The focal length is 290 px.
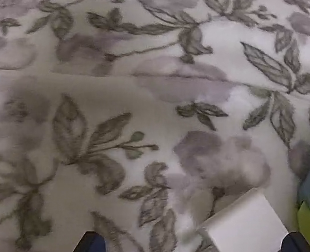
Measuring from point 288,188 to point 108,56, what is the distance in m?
0.174

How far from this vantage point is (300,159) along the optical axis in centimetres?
19.9

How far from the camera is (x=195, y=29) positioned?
24.6 centimetres

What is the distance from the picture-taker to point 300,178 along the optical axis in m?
0.193

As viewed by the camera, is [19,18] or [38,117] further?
[19,18]

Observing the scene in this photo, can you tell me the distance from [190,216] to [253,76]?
0.125 metres

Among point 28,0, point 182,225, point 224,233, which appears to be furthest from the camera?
point 28,0

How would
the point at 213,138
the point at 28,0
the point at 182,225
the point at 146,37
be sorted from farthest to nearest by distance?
1. the point at 28,0
2. the point at 146,37
3. the point at 213,138
4. the point at 182,225

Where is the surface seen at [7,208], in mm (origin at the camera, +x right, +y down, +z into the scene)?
(-105, 54, 179)

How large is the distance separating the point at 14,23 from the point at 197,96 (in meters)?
0.193

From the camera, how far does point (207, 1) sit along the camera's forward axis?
265 millimetres

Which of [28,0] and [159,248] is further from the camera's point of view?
[28,0]

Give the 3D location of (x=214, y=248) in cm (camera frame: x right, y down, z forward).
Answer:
(3.3, 7.1, 15.5)

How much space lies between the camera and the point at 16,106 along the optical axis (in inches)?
8.25

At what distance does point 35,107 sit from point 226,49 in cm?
16.2

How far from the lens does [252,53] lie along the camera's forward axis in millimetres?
237

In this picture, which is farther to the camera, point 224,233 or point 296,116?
point 296,116

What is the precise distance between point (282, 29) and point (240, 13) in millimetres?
44

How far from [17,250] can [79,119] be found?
10.2 cm

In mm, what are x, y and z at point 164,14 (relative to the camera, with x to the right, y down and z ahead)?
(6, -103, 254)

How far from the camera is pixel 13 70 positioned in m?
0.221

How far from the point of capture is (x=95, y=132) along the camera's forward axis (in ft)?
0.666

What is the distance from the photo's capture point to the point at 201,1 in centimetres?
26.4
